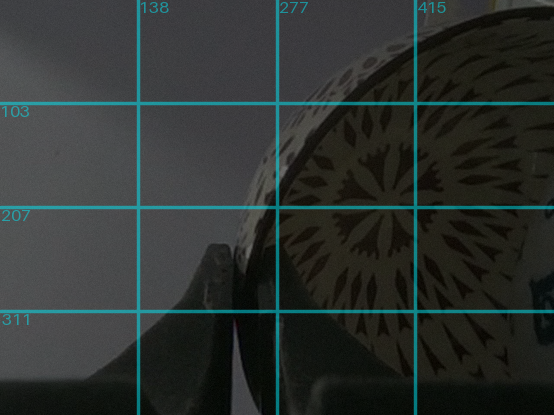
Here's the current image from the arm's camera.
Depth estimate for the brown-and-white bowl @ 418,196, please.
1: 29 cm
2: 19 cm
2
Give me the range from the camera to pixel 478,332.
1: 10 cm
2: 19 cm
2
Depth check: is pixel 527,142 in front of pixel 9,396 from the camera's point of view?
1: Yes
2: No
2
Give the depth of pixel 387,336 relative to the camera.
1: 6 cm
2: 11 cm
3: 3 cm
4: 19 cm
4
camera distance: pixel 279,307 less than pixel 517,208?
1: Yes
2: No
1
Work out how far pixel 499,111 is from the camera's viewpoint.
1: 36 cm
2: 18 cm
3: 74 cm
2
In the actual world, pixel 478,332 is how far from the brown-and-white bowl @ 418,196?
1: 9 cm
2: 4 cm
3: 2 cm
2
